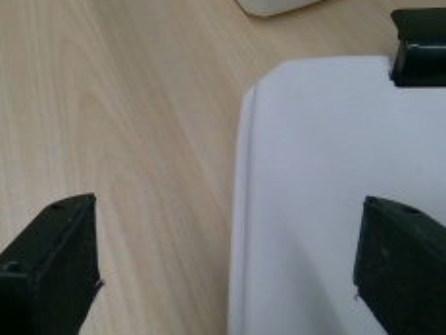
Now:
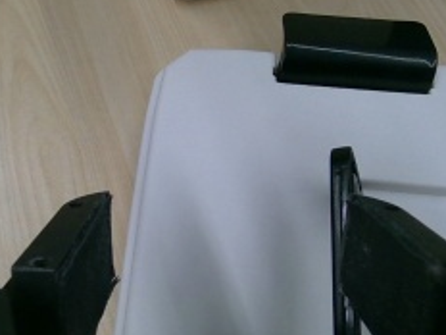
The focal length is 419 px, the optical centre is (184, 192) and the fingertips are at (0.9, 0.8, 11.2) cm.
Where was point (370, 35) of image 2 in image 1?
out of view
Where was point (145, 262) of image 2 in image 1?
[256, 294]
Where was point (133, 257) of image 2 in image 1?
[243, 288]
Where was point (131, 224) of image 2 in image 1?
[236, 254]
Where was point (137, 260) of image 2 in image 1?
[248, 291]
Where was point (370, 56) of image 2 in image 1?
out of view
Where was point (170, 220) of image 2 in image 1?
[276, 249]
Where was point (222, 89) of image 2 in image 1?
[328, 100]
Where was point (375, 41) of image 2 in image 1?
out of view
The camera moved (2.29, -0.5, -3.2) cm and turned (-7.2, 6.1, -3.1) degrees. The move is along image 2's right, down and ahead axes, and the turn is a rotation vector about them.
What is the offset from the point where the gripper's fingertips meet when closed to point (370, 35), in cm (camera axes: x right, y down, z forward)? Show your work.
In image 1: out of view, so can't triangulate
Depth by eye ≈ 18.7 cm
Right of the camera = (x - centre x) · depth / focal length = (370 - 184) · 18.7 / 419 = 8.3 cm
Down from the camera = (y - centre y) · depth / focal length = (35 - 192) · 18.7 / 419 = -7.0 cm
Offset = (right, down, depth) - fingertips = (8.3, -7.0, 18.7) - (0.9, 0.8, 11.2) = (7.4, -7.8, 7.5) cm
Between the fingers? no
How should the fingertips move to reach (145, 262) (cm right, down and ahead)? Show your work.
In image 1: (256, 294)
Lens distortion: small
Without the rotation = (256, 294) rotated by (7.2, -6.1, 3.1) degrees = (206, 241)
Disparity in x = 206 - 145 = 61 px
Pixels from centre = 206 - 184 = 22 px
Depth = (focal length · move right - pixels from centre · move ahead) / disparity = (419 · 2.29 - 22 · (-3.2)) / 61 = (959.51 - (-70.4)) / 61 = 1029.91 / 61 = 16.9 cm
Right of the camera = (x - centre x) · depth / focal length = (145 - 184) · 16.9 / 419 = -1.6 cm
Down from the camera = (y - centre y) · depth / focal length = (262 - 192) · 16.9 / 419 = 2.8 cm
Offset = (right, down, depth) - fingertips = (-1.6, 2.8, 16.9) - (0.9, 0.8, 11.2) = (-2.5, 2.0, 5.7) cm
Between the fingers? no
